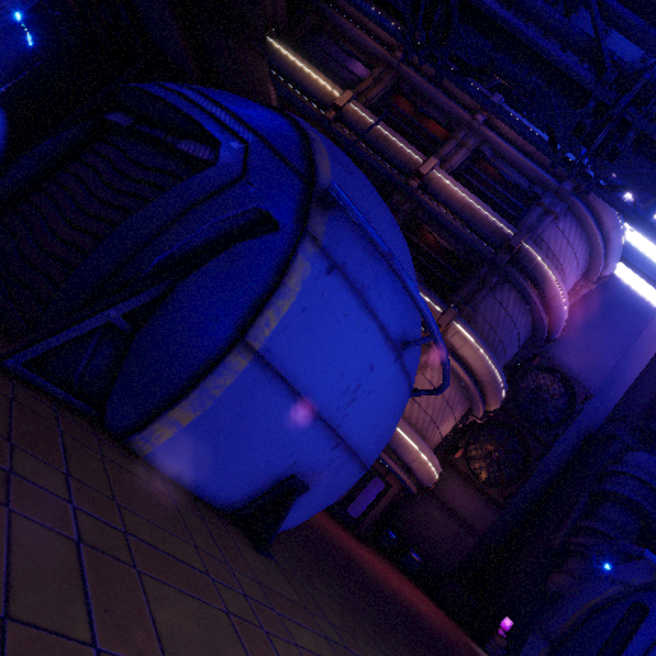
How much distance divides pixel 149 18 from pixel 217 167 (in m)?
19.3

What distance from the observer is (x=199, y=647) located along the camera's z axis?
2.88 metres

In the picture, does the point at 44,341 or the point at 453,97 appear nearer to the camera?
the point at 44,341

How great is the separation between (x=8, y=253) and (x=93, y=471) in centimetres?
456

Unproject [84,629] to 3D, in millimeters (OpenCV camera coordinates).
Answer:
(-1153, 1445, 2300)

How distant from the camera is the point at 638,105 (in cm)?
1016

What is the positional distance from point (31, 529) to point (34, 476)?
671mm

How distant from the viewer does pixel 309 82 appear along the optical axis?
2312 cm

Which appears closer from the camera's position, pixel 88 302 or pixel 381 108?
pixel 88 302

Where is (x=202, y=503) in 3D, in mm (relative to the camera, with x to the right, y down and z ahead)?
(-1499, 2149, 5857)

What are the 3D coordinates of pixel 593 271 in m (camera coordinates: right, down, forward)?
(13.14, -2.72, 23.12)

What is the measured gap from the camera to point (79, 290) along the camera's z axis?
5.46 m

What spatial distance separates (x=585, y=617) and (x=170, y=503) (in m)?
6.81

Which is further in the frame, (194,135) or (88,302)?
(194,135)

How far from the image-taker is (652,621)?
6.18 metres

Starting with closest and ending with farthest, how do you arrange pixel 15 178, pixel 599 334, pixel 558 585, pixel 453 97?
pixel 15 178, pixel 558 585, pixel 453 97, pixel 599 334

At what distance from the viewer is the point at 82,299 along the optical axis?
545 centimetres

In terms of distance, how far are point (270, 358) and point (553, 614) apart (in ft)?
23.5

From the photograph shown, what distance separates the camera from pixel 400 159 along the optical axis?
21.8 meters

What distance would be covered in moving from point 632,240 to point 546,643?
99.3ft

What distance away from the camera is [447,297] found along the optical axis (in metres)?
20.7

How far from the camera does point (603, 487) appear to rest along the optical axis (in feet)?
71.8

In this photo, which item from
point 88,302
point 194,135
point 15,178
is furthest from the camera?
point 15,178
